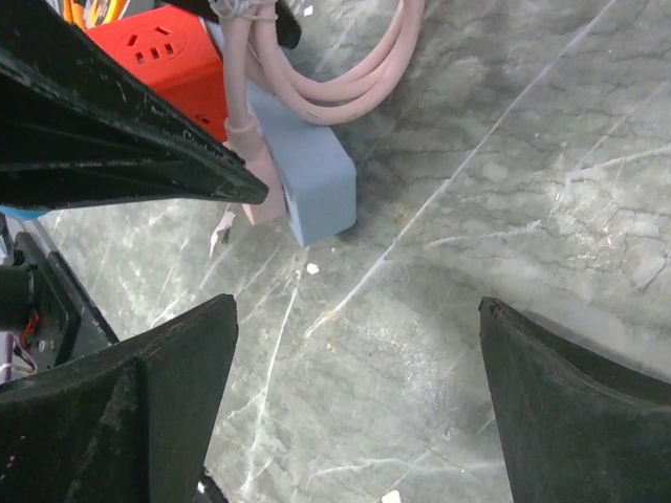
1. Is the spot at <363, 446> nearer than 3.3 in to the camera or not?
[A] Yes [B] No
B
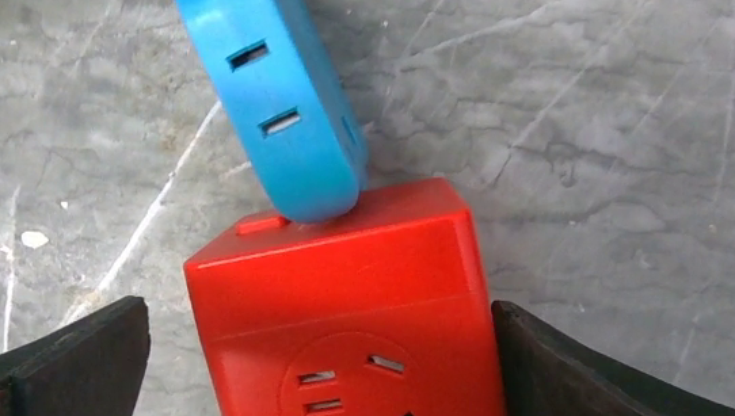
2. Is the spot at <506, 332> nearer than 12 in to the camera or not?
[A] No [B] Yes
B
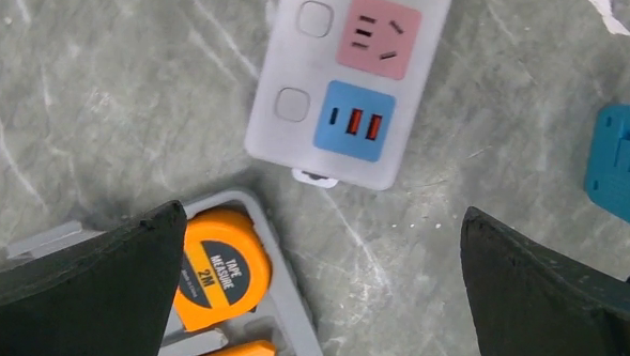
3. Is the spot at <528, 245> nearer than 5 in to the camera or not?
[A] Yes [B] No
A
